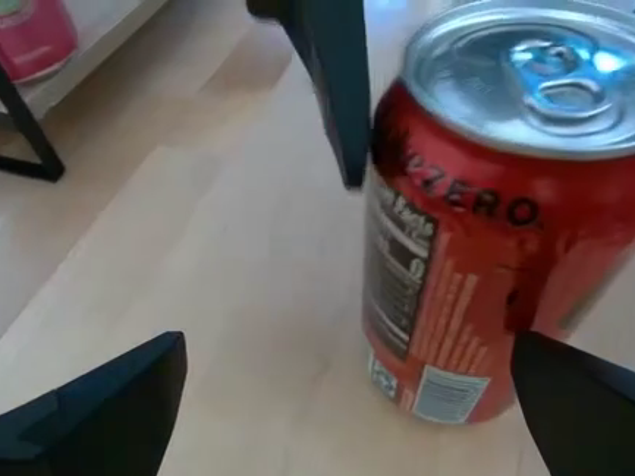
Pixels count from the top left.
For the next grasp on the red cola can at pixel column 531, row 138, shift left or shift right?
right
